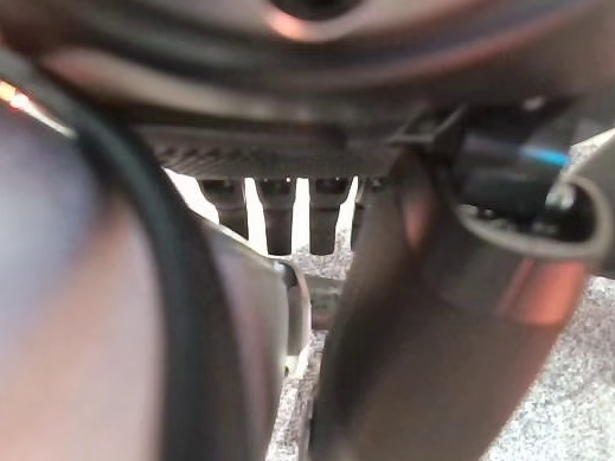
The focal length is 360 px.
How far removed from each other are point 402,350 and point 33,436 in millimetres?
72

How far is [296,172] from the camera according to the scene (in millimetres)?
79

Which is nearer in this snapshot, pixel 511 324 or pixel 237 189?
pixel 511 324

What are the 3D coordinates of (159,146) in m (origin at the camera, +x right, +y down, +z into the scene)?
(-0.030, -0.017, 0.075)

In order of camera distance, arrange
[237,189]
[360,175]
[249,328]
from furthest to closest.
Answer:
[237,189] > [249,328] > [360,175]

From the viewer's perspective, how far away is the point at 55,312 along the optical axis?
6.3 cm

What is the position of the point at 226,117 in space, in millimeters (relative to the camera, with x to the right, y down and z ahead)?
(-14, -20, 66)

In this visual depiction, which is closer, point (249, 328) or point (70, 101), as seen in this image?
point (70, 101)

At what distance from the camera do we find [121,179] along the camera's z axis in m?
0.066

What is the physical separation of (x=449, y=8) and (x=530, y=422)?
0.568m

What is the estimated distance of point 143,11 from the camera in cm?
5.9

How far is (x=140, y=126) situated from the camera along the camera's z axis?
7.1 cm

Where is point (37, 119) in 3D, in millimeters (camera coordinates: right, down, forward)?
(-49, -20, 68)

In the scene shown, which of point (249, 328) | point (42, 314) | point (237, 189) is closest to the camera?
point (42, 314)

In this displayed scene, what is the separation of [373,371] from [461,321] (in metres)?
0.027

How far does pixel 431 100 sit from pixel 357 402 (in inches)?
2.94

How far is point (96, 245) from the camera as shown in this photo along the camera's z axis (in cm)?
7.2

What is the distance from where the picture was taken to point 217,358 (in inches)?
2.74

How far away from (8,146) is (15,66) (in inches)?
0.67

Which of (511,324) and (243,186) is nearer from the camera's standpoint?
(511,324)

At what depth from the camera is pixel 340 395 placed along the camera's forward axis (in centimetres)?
9.8

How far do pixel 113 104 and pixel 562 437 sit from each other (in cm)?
61.9

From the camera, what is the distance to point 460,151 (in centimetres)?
6.8
